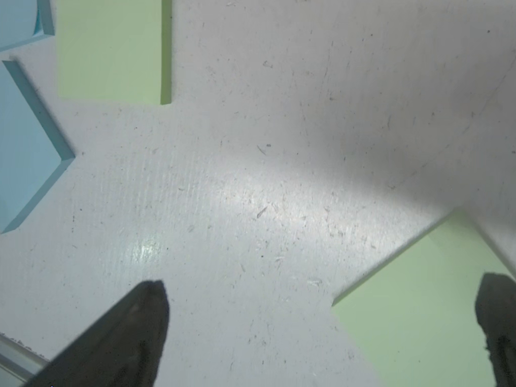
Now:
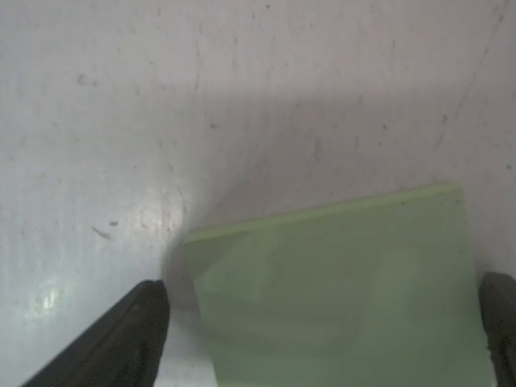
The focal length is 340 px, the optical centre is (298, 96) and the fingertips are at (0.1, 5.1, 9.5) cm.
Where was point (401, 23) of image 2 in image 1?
[450, 52]
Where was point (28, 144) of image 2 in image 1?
[233, 95]
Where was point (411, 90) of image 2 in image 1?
[451, 93]
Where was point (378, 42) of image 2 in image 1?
[434, 62]
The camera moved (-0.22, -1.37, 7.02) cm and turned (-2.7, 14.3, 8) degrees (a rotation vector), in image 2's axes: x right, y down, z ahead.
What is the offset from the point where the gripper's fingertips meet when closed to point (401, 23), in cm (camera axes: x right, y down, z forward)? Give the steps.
In image 1: (450, 52)
Lens distortion: small
Corrected for the turn = (450, 52) rotated by (2.7, -14.3, -8) degrees = (350, 26)
Parallax in x = 350 - 401 = -51 px
Pixels from centre = 350 - 298 = 52 px
Depth = (focal length × move right - pixels from centre × move ahead) / parallax = (340 × (-0.22) - 52 × 7.02) / (-51) = (-74.8 - 365.04) / (-51) = -439.84 / (-51) = 8.6 cm
Right of the camera ≈ 2.6 cm
Down from the camera ≈ -1.7 cm
Offset = (right, down, depth) - fingertips = (2.6, -1.7, 8.6) - (0.1, 5.1, 9.5) = (2.5, -6.8, -0.9) cm
Between the fingers? no
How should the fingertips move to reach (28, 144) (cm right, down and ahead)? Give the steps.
In image 1: (233, 95)
Lens distortion: small
Corrected for the turn = (233, 95) rotated by (2.7, -14.3, -8) degrees = (138, 94)
Parallax in x = 138 - 28 = 110 px
Pixels from centre = 138 - 298 = -160 px
Depth = (focal length × move right - pixels from centre × move ahead) / parallax = (340 × (-0.22) - (-160) × 7.02) / 110 = (-74.8 - (-1123.2)) / 110 = 1048.4 / 110 = 9.5 cm
Right of the camera = (x - centre x) × depth / focal length = (28 - 298) × 9.5 / 340 = -7.5 cm
Down from the camera = (y - centre y) × depth / focal length = (144 - 96) × 9.5 / 340 = 1.3 cm
Offset = (right, down, depth) - fingertips = (-7.5, 1.3, 9.5) - (0.1, 5.1, 9.5) = (-7.6, -3.8, 0.0) cm
Between the fingers? no
